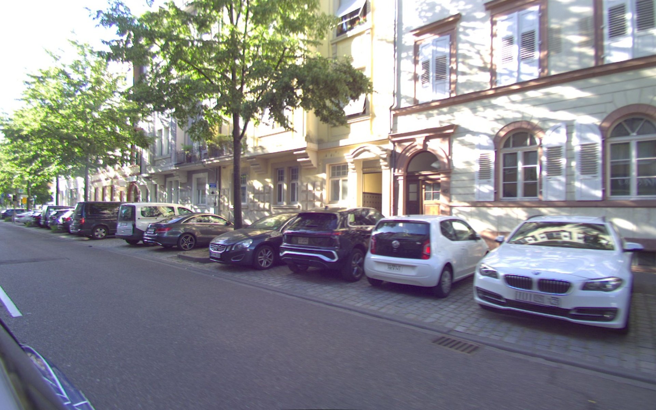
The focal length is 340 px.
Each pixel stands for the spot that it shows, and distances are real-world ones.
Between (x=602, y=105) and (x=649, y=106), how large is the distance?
94cm

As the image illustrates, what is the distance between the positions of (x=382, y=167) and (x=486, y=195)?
4.01m

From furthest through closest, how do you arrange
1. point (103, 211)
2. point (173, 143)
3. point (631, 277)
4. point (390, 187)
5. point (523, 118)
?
point (173, 143)
point (103, 211)
point (390, 187)
point (523, 118)
point (631, 277)

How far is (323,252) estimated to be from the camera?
23.3 ft

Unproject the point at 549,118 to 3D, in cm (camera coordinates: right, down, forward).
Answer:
(658, -241, 990)

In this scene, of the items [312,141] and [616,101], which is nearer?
[616,101]

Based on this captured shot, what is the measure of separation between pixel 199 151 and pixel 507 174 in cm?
1752

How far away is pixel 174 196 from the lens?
2600cm

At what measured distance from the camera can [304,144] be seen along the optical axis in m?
15.2

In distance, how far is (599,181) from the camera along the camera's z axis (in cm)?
908

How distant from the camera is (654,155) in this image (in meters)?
8.97

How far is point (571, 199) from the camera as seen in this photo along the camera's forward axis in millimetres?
9496

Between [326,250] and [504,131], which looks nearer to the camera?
[326,250]

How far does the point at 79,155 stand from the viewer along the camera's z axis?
25642mm

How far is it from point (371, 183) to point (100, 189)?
34.5 meters

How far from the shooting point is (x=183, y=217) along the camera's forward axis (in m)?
12.9

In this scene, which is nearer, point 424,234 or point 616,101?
point 424,234

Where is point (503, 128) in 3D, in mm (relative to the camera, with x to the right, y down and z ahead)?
(5686, -2308, 10707)

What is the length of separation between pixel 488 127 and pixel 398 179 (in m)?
3.52

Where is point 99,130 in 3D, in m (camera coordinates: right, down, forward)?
(-15.46, -4.98, 23.59)

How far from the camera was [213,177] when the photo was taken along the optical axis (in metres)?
22.1

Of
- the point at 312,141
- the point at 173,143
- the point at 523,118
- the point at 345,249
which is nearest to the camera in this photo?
the point at 345,249

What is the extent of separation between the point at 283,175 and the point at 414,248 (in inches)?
498
